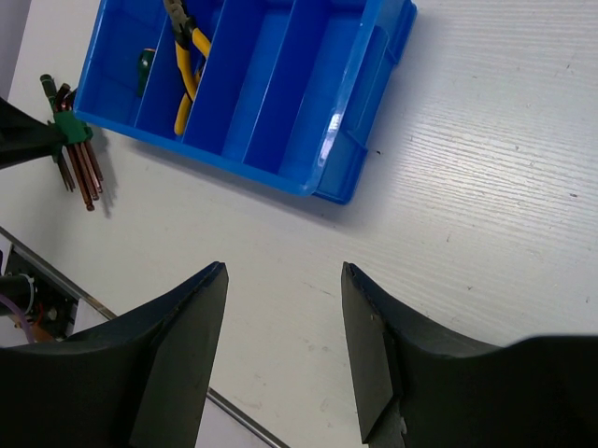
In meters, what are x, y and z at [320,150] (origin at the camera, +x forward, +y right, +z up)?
(0.266, 0.015, 0.057)

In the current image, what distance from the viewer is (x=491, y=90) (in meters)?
0.289

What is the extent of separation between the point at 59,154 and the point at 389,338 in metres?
0.579

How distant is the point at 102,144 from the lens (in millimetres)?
539

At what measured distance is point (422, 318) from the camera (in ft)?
0.296

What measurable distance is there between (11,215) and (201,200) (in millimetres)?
476

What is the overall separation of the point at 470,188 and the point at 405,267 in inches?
3.27

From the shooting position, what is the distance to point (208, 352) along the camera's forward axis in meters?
0.122

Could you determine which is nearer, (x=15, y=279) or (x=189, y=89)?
(x=189, y=89)

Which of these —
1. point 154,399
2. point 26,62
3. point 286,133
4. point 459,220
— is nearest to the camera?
point 154,399

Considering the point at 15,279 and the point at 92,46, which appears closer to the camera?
the point at 92,46

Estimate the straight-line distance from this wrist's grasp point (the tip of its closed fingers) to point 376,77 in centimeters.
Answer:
19.4

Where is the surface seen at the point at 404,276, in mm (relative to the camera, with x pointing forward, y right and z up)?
(313, 90, -40)

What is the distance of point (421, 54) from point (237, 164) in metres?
0.188

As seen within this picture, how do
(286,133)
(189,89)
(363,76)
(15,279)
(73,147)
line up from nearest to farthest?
(363,76), (286,133), (189,89), (73,147), (15,279)

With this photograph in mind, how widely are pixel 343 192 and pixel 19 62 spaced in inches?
28.93

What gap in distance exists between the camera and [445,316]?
295 millimetres

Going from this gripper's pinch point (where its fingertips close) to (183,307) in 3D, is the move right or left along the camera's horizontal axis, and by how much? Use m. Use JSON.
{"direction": "left", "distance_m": 0.024}

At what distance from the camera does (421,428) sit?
0.207ft

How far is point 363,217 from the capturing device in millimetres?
335

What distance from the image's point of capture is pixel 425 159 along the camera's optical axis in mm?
311

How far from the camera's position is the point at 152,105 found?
419 mm

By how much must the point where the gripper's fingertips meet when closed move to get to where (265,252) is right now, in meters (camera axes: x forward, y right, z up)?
(0.235, -0.029, -0.007)

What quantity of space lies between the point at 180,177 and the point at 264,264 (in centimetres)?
16.6

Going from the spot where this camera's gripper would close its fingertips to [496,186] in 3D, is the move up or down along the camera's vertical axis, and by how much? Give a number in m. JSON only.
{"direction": "up", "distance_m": 0.050}

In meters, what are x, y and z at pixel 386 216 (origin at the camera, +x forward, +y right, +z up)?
(0.325, 0.077, 0.012)

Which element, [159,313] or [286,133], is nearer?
[159,313]
